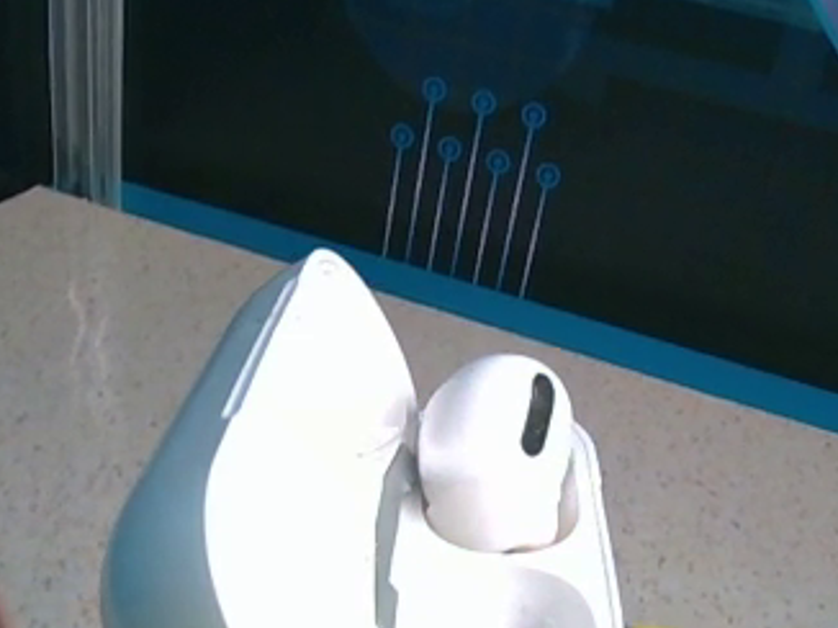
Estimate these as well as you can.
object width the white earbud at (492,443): 0.014 metres
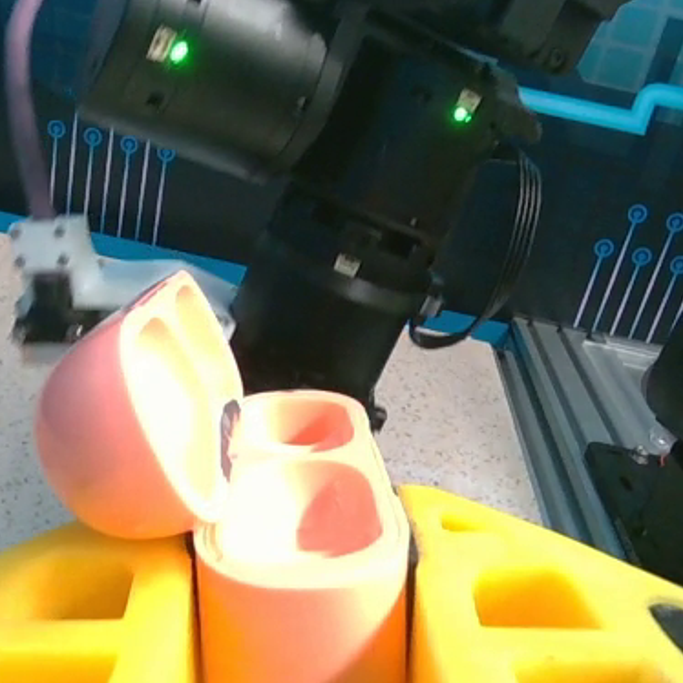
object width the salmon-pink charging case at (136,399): 0.021 metres
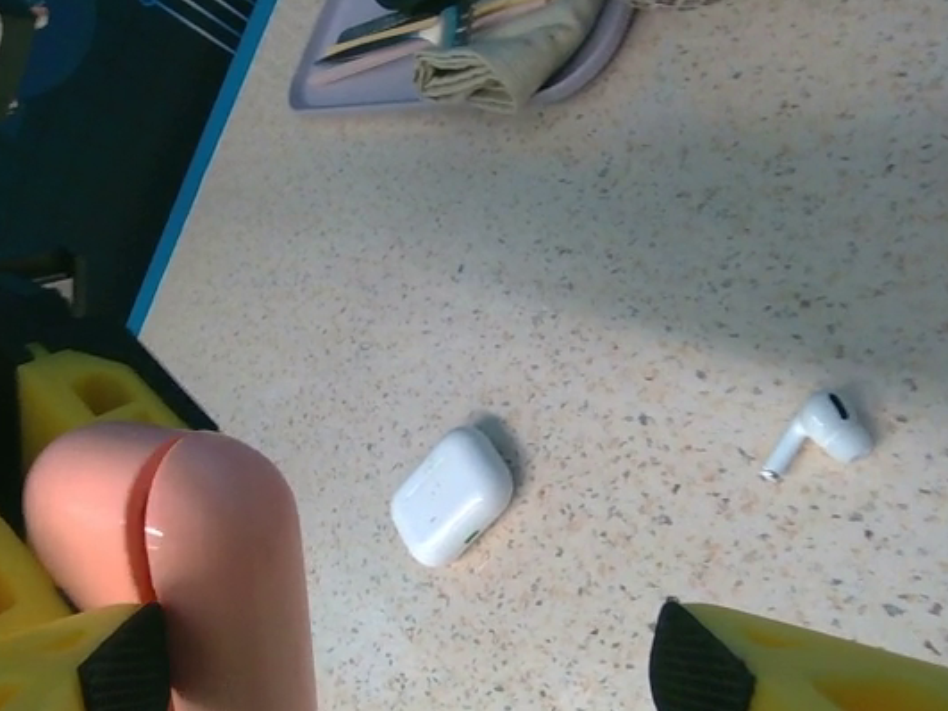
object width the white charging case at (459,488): 0.040 metres
